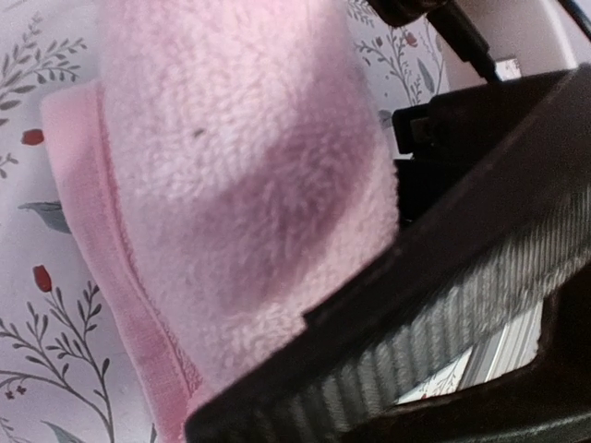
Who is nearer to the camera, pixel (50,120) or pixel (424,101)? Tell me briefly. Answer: Pixel (50,120), I think.
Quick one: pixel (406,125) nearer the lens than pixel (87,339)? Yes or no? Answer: No
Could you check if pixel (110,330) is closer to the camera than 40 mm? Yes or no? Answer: No
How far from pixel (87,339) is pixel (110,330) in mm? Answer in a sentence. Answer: My estimate is 10 mm.
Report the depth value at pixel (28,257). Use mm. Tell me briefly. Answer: Depth: 81 mm.
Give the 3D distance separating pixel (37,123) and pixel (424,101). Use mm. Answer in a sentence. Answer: I'd say 194 mm.
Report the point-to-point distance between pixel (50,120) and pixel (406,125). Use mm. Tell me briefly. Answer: Around 134 mm, point to point.
